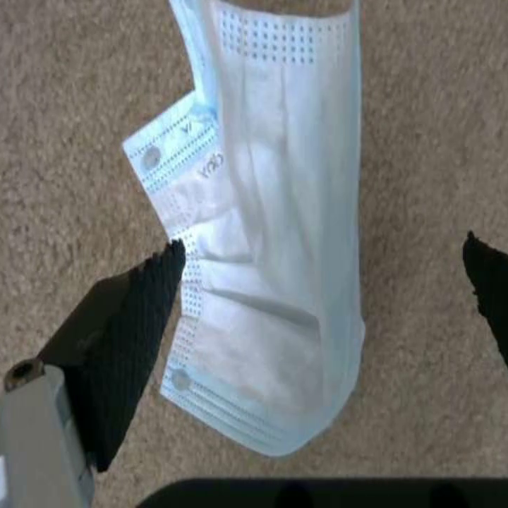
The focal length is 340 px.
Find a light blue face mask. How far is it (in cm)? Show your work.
Position in the image: (247, 166)
Edge pixels: (165, 228), (357, 226)
Apparent size = sqrt((357 - 165)^2 + (228 - 226)^2) = 192 px
Physical size ≈ 8.0 cm
Distance = focal length * physical size / apparent size = 340 * 8.0 / 192 = 14.2 cm
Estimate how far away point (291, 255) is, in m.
0.13
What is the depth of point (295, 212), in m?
0.13
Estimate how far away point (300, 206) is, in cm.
12.8
